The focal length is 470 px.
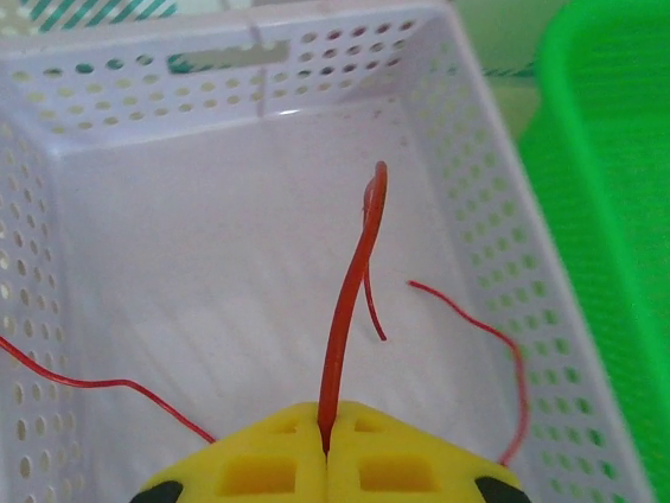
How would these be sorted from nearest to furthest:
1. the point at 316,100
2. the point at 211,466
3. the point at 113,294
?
1. the point at 211,466
2. the point at 113,294
3. the point at 316,100

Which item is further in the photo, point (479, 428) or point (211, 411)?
point (479, 428)

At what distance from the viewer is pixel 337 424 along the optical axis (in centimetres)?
8.0

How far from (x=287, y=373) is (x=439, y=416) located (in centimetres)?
9.3

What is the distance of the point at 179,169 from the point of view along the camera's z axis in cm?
29.2

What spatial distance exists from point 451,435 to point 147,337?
0.184 metres

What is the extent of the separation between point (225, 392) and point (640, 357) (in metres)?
0.205

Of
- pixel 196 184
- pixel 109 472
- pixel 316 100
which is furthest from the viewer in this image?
pixel 316 100

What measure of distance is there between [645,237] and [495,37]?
178mm

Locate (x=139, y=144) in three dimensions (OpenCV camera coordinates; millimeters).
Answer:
(-125, -68, 293)

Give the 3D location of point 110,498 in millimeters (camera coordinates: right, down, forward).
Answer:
(-115, 127, 234)

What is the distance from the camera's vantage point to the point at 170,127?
294 mm

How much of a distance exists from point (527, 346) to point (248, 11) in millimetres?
231

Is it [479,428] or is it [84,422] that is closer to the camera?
[84,422]

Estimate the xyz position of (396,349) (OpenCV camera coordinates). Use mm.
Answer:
(37, 59, 282)

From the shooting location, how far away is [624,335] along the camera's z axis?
0.213m

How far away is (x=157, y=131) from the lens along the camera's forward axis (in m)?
0.293

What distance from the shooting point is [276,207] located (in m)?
0.296

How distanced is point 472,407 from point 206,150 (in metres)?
0.230

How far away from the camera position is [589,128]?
348mm

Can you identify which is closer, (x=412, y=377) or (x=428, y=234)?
(x=412, y=377)

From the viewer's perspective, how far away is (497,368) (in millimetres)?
281

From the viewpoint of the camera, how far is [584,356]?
216 millimetres
